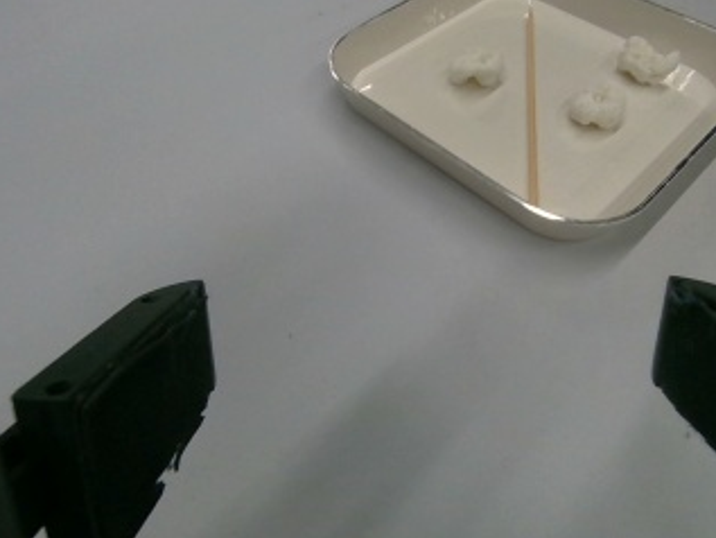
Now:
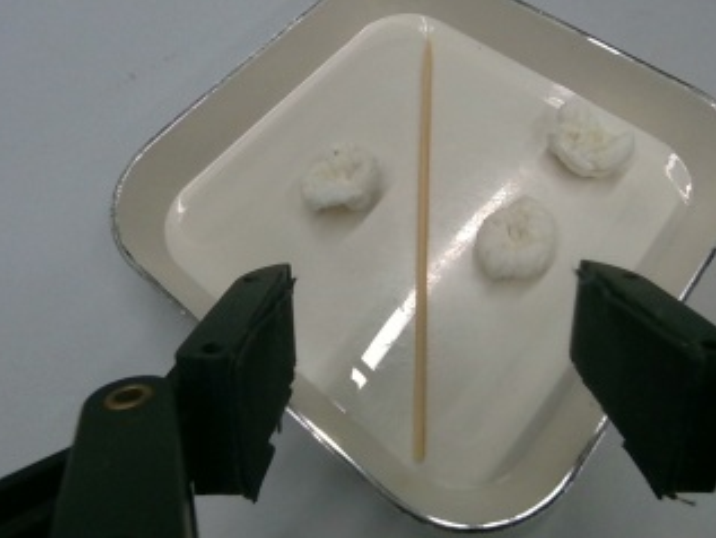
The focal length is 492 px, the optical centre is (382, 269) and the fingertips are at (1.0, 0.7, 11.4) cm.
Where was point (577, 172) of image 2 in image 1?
[638, 79]
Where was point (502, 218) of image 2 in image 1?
[589, 90]
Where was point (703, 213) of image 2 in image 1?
out of view
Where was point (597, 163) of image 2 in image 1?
[654, 70]
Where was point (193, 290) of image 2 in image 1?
[381, 110]
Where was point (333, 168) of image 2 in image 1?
[471, 58]
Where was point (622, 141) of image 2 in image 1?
[670, 57]
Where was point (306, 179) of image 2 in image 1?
[452, 63]
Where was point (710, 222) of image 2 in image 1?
out of view
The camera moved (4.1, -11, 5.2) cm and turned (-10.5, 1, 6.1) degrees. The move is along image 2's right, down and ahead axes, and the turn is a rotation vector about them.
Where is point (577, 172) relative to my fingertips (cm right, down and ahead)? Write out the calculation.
In image 1: (638, 79)
Lens distortion: small
Corrected for the turn = (638, 79) rotated by (10.5, -1, -6.1) degrees = (624, -61)
Parallax in y = -61 - 172 = -233 px
Pixels from centre = -61 - 269 = -330 px
Depth = (focal length * move down - pixels from centre * move ahead) / parallax = (492 * (-11) - (-330) * 5.2) / (-233) = (-5412 - (-1716)) / (-233) = -3696 / (-233) = 15.9 cm
Right of the camera = (x - centre x) * depth / focal length = (577 - 382) * 15.9 / 492 = 6.3 cm
Down from the camera = (y - centre y) * depth / focal length = (172 - 269) * 15.9 / 492 = -3.1 cm
Offset = (right, down, depth) - fingertips = (6.3, -3.1, 15.9) - (1.0, 0.7, 11.4) = (5.3, -3.8, 4.5) cm
If I closed now, would that point be between the fingertips? no
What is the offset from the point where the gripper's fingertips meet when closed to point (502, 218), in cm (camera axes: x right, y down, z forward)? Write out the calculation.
In image 1: (589, 90)
Lens distortion: small
Corrected for the turn = (589, 90) rotated by (10.5, -1, -6.1) degrees = (571, -42)
Parallax in y = -42 - 218 = -260 px
Pixels from centre = -42 - 269 = -311 px
Depth = (focal length * move down - pixels from centre * move ahead) / parallax = (492 * (-11) - (-311) * 5.2) / (-260) = (-5412 - (-1617.2)) / (-260) = -3794.8 / (-260) = 14.6 cm
Right of the camera = (x - centre x) * depth / focal length = (502 - 382) * 14.6 / 492 = 3.6 cm
Down from the camera = (y - centre y) * depth / focal length = (218 - 269) * 14.6 / 492 = -1.5 cm
Offset = (right, down, depth) - fingertips = (3.6, -1.5, 14.6) - (1.0, 0.7, 11.4) = (2.6, -2.2, 3.2) cm
If I closed now, would that point be between the fingertips? no
